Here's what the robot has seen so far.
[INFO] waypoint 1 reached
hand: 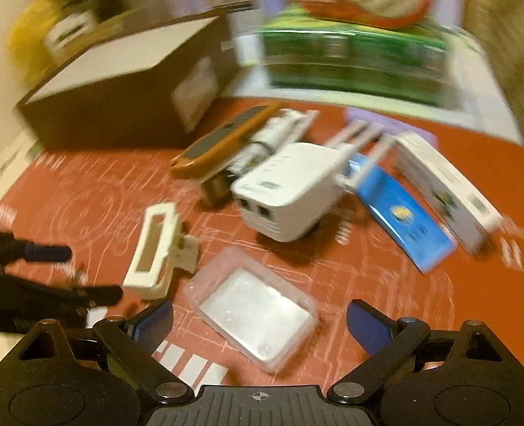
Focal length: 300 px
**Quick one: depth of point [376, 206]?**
9.9 inches

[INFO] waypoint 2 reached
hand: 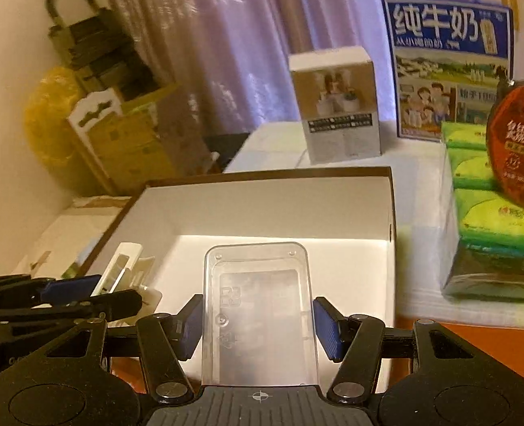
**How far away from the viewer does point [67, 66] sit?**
49.4 inches

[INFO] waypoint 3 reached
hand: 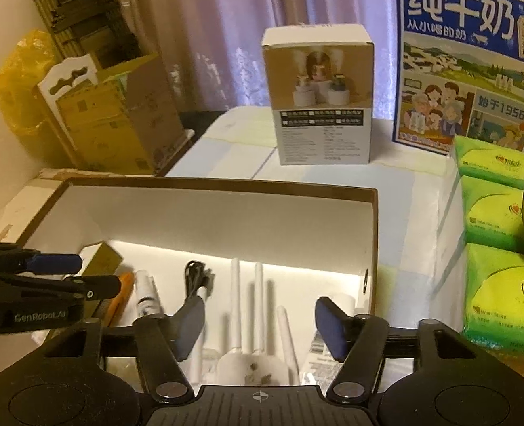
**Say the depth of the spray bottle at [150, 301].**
11.4 inches

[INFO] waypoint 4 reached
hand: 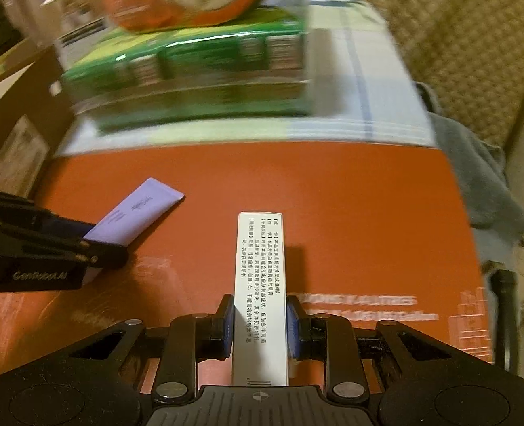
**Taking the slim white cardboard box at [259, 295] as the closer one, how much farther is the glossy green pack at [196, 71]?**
5.1 inches

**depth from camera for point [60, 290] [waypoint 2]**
7.2 inches

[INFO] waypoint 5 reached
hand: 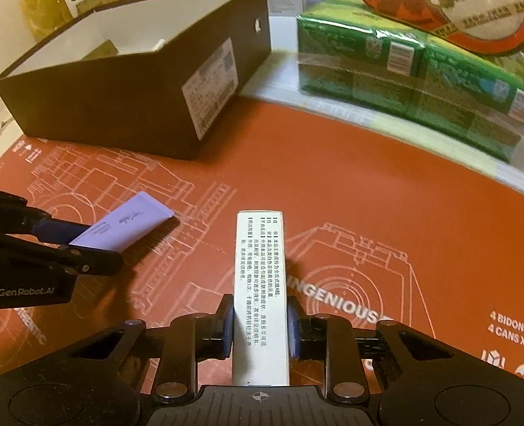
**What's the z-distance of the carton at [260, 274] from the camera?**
5.4 inches

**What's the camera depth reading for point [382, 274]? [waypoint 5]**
7.9 inches

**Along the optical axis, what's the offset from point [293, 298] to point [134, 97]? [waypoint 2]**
59.7 inches

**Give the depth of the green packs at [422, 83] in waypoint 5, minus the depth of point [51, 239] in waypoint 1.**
-2.4 inches

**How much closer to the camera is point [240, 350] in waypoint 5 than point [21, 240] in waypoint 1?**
3.9 inches

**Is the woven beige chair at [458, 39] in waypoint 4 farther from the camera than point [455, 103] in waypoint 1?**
Yes

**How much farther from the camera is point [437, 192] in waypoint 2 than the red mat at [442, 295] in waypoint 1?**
8.5 inches

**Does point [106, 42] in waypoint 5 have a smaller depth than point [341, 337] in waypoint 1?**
No

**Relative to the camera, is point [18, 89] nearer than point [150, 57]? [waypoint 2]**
Yes

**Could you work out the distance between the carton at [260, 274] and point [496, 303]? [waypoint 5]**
7.4 inches

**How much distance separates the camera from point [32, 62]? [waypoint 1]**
44.5 inches

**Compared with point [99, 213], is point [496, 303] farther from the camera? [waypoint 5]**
No

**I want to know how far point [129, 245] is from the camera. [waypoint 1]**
11.1 inches

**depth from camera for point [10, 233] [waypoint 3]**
37.7 inches

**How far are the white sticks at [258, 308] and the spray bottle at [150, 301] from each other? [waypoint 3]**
4.4 inches

